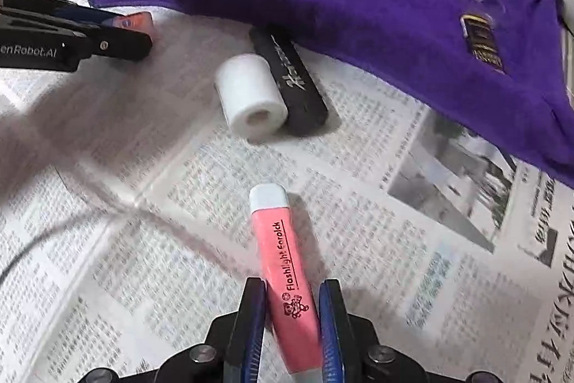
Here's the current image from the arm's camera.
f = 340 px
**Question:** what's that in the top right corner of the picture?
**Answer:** a purple cloth

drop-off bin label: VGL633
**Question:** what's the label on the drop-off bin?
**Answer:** the drop-off bin is labelled VGL633.

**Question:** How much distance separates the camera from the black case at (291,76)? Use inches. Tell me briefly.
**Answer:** 6.6 inches from the camera.

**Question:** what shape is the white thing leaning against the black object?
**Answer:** a short cylinder with a hole

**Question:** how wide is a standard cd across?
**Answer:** about 12 cm

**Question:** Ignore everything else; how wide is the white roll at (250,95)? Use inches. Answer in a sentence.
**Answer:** It's about 1.1 inches across.

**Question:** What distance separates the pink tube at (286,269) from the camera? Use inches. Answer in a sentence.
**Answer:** It's roughly 4.8 inches from the lens.

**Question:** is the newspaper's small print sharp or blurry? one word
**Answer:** blurry

